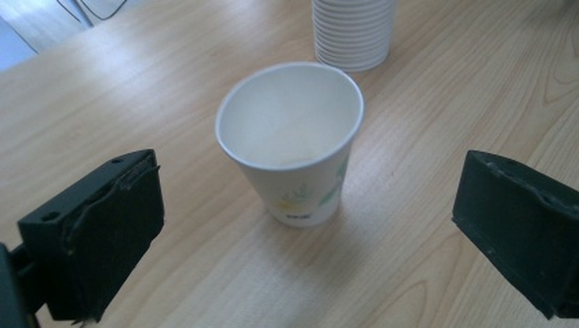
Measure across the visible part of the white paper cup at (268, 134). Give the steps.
True size ≈ 6.7 cm
Edges: (216, 120), (347, 156)
Apparent size = sqrt((347 - 216)^2 + (156 - 120)^2) = 136 px
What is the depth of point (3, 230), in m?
0.217
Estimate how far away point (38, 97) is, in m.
0.314
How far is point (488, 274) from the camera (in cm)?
16.2
